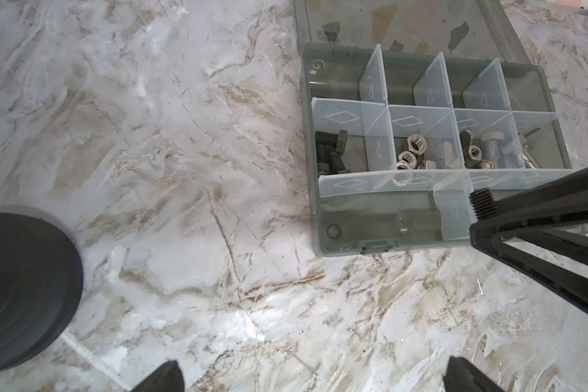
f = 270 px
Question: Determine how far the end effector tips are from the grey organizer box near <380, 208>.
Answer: Approximately 219 millimeters.

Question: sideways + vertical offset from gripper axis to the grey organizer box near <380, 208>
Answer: 71 millimeters right; 32 millimeters down.

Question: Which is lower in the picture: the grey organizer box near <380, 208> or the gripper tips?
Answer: The gripper tips.

